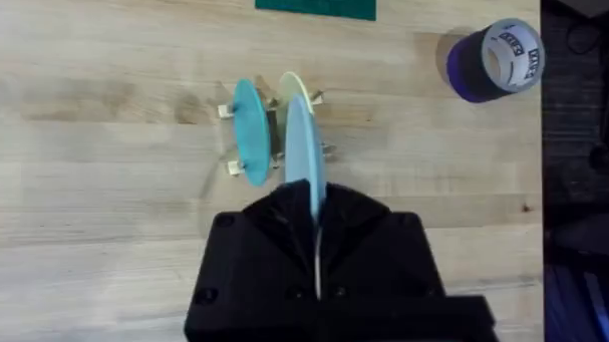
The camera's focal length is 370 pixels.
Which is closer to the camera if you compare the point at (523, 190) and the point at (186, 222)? the point at (186, 222)
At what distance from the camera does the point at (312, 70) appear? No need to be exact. 470 millimeters
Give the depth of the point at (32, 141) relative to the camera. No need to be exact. 405 millimeters
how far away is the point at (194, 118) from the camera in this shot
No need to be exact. 440 millimeters
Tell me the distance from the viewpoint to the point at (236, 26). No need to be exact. 450 millimeters
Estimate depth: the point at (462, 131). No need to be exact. 516 millimeters
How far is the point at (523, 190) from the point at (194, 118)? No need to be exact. 476 millimeters
